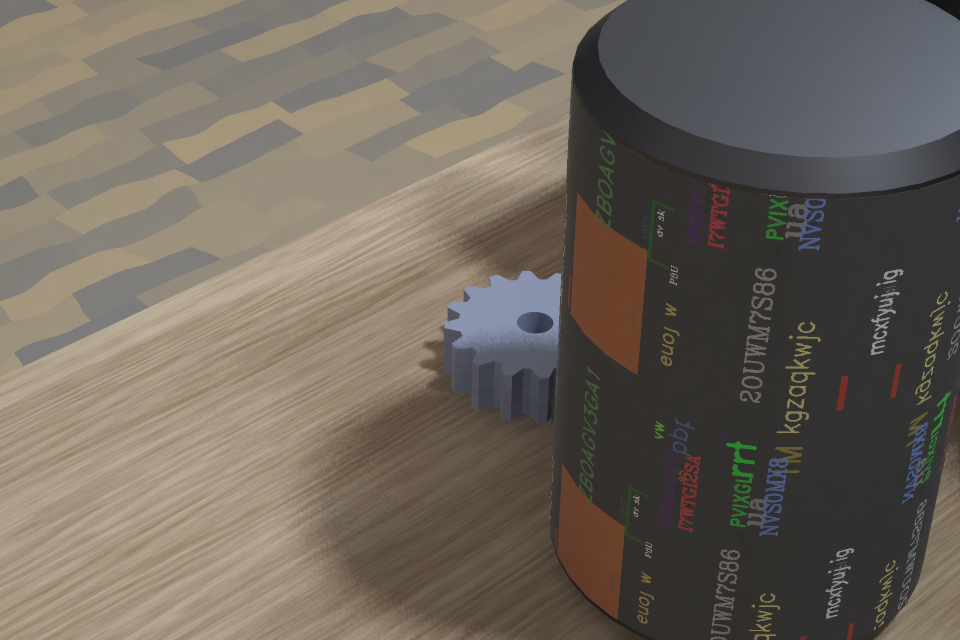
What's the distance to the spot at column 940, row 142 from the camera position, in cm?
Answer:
30.3 centimetres
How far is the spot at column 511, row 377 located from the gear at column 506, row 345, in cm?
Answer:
1.1 centimetres
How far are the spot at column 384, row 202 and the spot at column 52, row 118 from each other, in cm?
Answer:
164.0 centimetres
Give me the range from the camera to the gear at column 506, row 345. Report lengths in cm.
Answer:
42.1 centimetres
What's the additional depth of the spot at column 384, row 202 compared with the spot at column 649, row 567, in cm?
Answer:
13.8 centimetres
